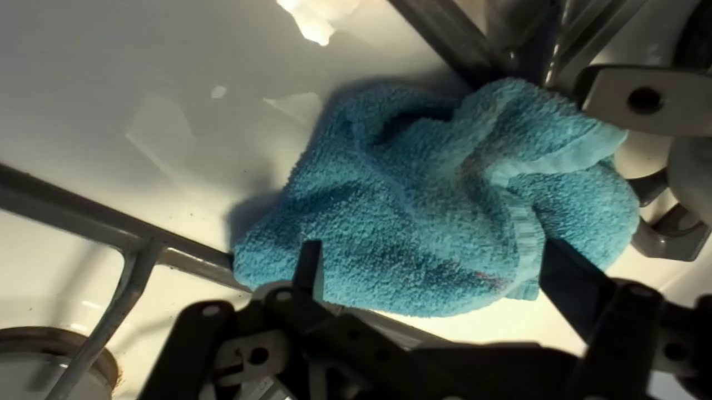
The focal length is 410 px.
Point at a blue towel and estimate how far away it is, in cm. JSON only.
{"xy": [411, 183], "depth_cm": 16.5}
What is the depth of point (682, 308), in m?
0.116
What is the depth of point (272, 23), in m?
0.152
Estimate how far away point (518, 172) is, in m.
0.182
